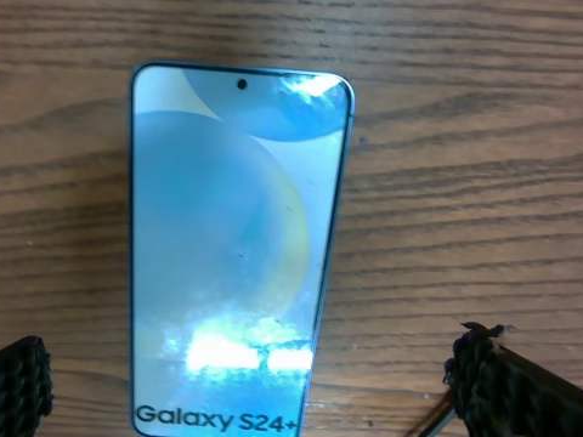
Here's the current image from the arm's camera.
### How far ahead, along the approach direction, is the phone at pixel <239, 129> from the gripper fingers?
around 62 millimetres

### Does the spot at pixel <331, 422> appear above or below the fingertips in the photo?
below

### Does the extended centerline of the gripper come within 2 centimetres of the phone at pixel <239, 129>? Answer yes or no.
no

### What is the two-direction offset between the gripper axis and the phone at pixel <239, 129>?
right 1 millimetre / up 41 millimetres

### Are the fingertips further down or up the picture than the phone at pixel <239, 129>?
down

